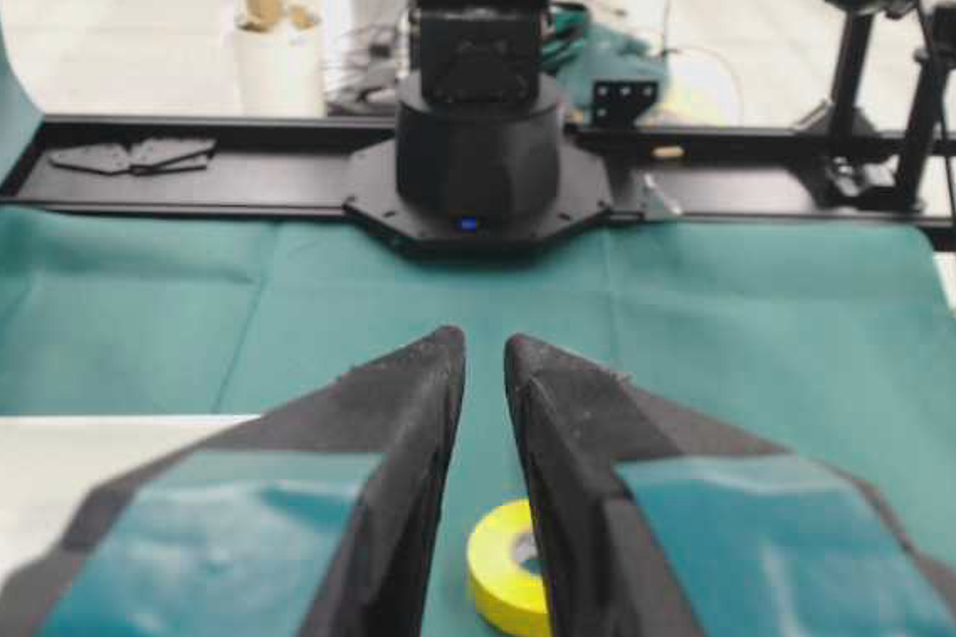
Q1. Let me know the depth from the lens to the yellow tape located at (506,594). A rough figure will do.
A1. Roughly 19 inches from the viewpoint.

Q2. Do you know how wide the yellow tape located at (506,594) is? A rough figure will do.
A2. Best guess: 1 inch.

